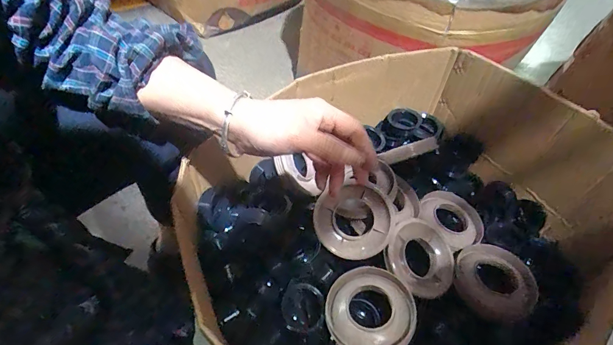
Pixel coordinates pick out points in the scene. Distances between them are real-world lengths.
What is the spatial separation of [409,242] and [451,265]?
75 mm

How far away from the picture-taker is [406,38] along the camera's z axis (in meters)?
0.764

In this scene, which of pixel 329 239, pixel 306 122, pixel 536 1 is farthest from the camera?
pixel 536 1

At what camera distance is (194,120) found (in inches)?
13.80

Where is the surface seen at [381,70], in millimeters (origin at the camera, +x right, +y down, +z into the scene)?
(152, -206, 726)

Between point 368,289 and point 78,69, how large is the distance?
17.87 inches

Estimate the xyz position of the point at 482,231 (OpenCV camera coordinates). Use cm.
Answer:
(32.9, 11.0, 67.3)

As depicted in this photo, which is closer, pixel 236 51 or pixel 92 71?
pixel 92 71

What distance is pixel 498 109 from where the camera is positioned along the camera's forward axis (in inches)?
28.69

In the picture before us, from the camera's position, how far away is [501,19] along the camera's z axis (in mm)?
696

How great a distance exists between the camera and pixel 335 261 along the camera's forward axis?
57.3 cm

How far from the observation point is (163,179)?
450 millimetres

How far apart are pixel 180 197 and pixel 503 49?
2.484ft

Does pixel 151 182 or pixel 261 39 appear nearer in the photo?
pixel 151 182

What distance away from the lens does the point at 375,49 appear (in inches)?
31.84

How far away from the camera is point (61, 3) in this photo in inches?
12.48

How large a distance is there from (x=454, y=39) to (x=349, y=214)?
41.9cm

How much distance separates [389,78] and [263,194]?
14.22 inches

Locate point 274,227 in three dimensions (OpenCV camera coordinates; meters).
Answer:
(-0.052, 0.089, 0.587)

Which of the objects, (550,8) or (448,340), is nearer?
(448,340)

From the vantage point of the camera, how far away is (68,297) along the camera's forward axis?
0.383 m

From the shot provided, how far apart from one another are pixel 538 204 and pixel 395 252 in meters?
0.341

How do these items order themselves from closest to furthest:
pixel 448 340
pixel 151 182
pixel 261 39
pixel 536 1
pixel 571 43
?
pixel 151 182
pixel 448 340
pixel 536 1
pixel 261 39
pixel 571 43
